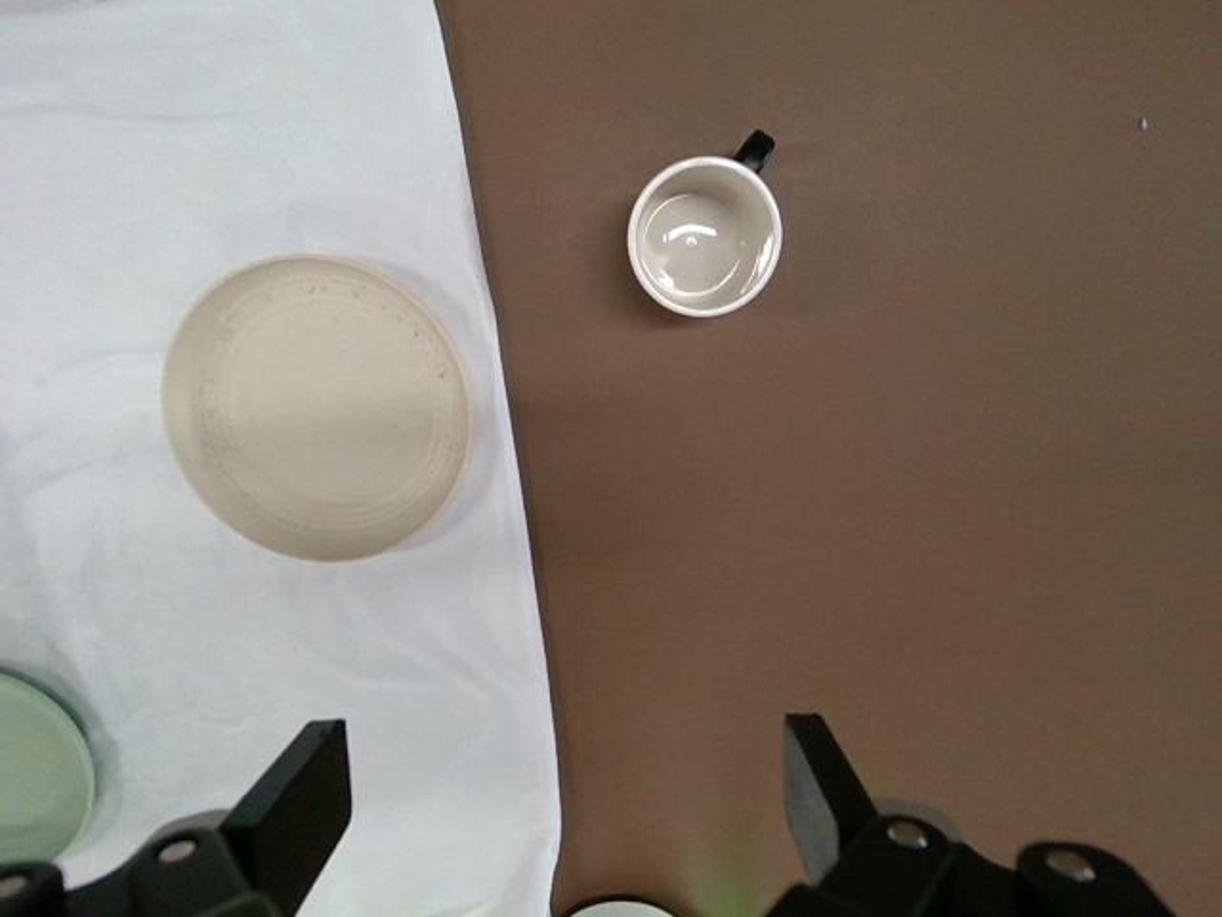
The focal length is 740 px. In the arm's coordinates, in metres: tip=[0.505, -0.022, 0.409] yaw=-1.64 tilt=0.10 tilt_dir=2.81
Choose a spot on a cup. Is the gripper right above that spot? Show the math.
Cup: pixel (707, 218)
Where the gripper would land: (609, 426)
Error right in the picture: about 0.074 m
Error up in the picture: about 0.151 m
Picture right, in the arm's axes = (cos(yaw), sin(yaw)) = (cos(-1.64), sin(-1.64)) = (-0.069, -0.998)
Picture up, in the arm's axes = (-sin(yaw), cos(yaw)) = (0.998, -0.069)
Move = error right * picture right + error up * picture up = 0.074 * (-0.069, -0.998) + 0.151 * (0.998, -0.069) = (0.146, -0.084) m
Goal = tip + move = (0.505, -0.022) + (0.146, -0.084) = (0.651, -0.106) m
Length of the move = sqrt(0.146^2 + (-0.084)^2) = 0.168 m
Lined up (within 0.02 m)? 0.168 >= 0.02, so no
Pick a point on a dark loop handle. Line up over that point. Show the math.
Dark loop handle: pixel (753, 153)
Where the gripper would land: (609, 426)
Error right in the picture: about 0.100 m
Error up in the picture: about 0.189 m
Picture right, in the arm's axes = (cos(yaw), sin(yaw)) = (cos(-1.64), sin(-1.64)) = (-0.069, -0.998)
Picture up, in the arm's axes = (-sin(yaw), cos(yaw)) = (0.998, -0.069)
Move = error right * picture right + error up * picture up = 0.100 * (-0.069, -0.998) + 0.189 * (0.998, -0.069) = (0.182, -0.113) m
Goal = tip + move = (0.505, -0.022) + (0.182, -0.113) = (0.687, -0.135) m
Length of the move = sqrt(0.182^2 + (-0.113)^2) = 0.214 m
Lined up to begin with (within 0.02 m)? 0.214 >= 0.02, so no
